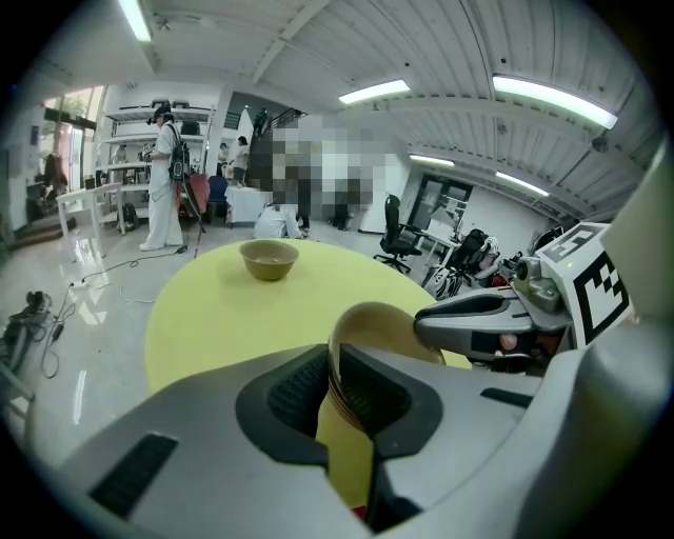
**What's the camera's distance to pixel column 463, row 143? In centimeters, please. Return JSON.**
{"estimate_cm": 256.4}

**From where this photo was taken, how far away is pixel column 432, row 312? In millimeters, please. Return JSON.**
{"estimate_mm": 152}

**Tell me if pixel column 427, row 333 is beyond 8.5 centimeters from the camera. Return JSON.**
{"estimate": true}

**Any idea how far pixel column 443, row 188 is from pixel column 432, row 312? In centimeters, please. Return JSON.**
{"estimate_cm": 677.3}

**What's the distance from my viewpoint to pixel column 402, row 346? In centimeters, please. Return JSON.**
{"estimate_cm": 14.4}

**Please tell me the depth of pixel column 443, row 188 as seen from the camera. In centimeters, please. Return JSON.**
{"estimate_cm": 486.7}

